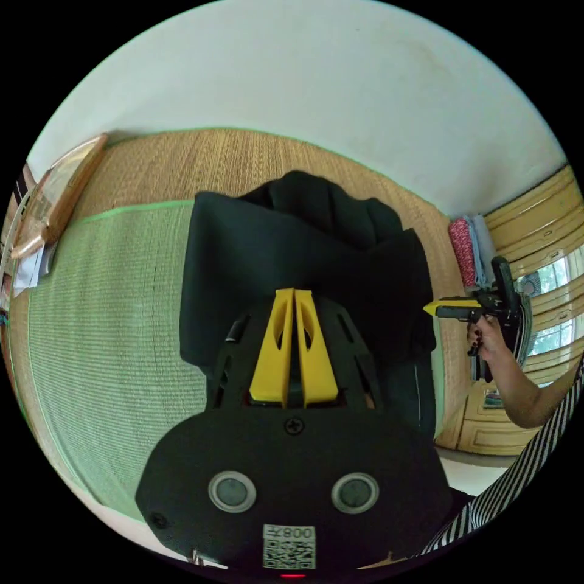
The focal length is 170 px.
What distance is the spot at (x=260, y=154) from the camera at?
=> about 35.5 centimeters
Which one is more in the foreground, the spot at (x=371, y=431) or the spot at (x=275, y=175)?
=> the spot at (x=371, y=431)
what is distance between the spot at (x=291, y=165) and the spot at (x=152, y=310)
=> about 46.8 centimeters
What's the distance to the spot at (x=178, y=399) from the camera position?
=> about 20.9 centimeters
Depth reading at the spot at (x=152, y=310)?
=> about 22.0 centimeters
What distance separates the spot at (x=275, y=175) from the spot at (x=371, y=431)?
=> about 47.7 centimeters
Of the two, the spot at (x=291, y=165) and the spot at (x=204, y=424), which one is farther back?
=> the spot at (x=291, y=165)
